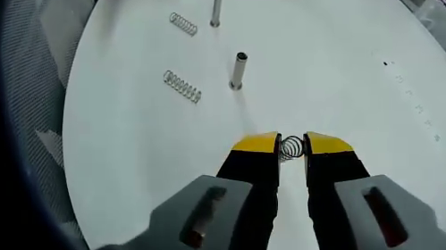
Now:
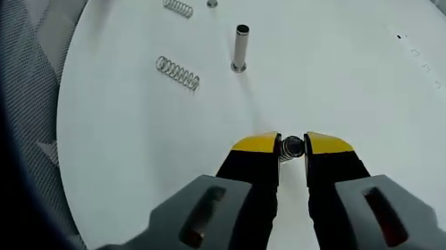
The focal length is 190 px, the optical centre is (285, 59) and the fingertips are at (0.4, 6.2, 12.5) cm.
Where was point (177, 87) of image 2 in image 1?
[180, 99]
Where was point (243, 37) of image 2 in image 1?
[241, 63]
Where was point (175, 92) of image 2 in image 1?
[178, 103]
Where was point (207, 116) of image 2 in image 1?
[206, 127]
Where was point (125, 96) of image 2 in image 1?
[132, 103]
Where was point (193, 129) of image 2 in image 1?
[193, 138]
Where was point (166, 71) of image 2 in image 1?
[172, 84]
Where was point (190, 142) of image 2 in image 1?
[190, 148]
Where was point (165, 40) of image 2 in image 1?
[170, 54]
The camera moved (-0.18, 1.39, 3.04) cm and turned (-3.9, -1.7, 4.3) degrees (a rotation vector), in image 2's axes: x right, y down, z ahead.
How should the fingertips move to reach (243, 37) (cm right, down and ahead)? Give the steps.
Same point in image 1: (241, 63)
Lens distortion: small
Corrected for the turn = (241, 63) rotated by (3.9, 1.7, -4.3) degrees = (247, 53)
Parallax in y = 53 - 37 = 16 px
Pixels from centre = 53 - 59 = -6 px
Depth = (focal length · move down - pixels from centre · move ahead) / parallax = (190 · 1.39 - (-6) · 3.04) / 16 = (264.1 - (-18.24)) / 16 = 282.34 / 16 = 17.6 cm
Right of the camera = (x - centre x) · depth / focal length = (243 - 285) · 17.6 / 190 = -3.9 cm
Down from the camera = (y - centre y) · depth / focal length = (37 - 59) · 17.6 / 190 = -2.0 cm
From the fingertips = (right, down, depth) - fingertips = (-3.9, -2.0, 17.6) - (0.4, 6.2, 12.5) = (-4.3, -8.2, 5.1) cm
Between the fingers? no
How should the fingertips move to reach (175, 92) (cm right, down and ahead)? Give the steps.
Same point in image 1: (178, 103)
Lens distortion: significant, but it mostly cancels in the depth
Corrected for the turn = (178, 103) rotated by (3.9, 1.7, -4.3) degrees = (190, 96)
Parallax in x = 190 - 175 = 15 px
Pixels from centre = 190 - 285 = -95 px
Depth = (focal length · move right - pixels from centre · move ahead) / parallax = (190 · (-0.18) - (-95) · 3.04) / 15 = (-34.2 - (-288.8)) / 15 = 254.6 / 15 = 17.0 cm
Right of the camera ≈ -11.3 cm
Down from the camera ≈ 3.5 cm
From the fingertips = (right, down, depth) - fingertips = (-11.3, 3.5, 17.0) - (0.4, 6.2, 12.5) = (-11.7, -2.7, 4.5) cm
Between the fingers? no
